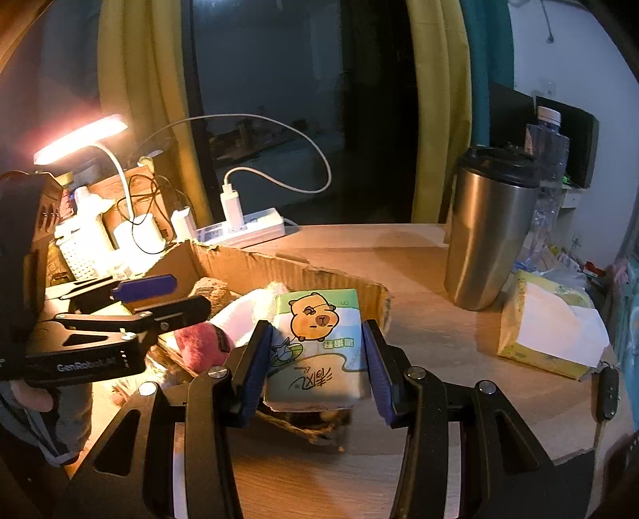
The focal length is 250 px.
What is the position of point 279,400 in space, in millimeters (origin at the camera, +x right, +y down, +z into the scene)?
(-15, 59, 91)

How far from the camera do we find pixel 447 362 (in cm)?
19.2

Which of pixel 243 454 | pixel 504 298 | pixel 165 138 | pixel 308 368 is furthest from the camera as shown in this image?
pixel 165 138

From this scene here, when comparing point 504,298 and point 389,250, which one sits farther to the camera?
point 389,250

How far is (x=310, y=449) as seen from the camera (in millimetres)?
149

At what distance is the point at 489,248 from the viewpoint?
0.612ft

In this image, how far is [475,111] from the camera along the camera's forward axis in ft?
1.90

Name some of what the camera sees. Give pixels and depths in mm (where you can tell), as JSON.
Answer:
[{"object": "lit desk lamp", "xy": [80, 138]}, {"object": "open tissue pack", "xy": [547, 327]}, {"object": "shallow cardboard box", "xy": [256, 268], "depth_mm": 252}, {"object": "steel tumbler", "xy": [489, 228], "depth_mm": 176}, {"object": "car key", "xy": [607, 393]}, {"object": "pink plush toy", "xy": [202, 345], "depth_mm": 161}]

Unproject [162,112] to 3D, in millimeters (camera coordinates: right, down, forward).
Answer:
(-339, -328, 392)

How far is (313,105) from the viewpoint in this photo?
63.7cm

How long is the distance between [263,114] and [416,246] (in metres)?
0.57

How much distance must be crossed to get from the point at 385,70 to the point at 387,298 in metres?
0.80

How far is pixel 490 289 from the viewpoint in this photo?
0.21m

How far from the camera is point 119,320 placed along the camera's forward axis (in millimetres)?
97

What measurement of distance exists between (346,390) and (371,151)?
0.80m

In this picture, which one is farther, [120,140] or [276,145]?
[276,145]

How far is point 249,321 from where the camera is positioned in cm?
24.2

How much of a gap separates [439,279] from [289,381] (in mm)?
253
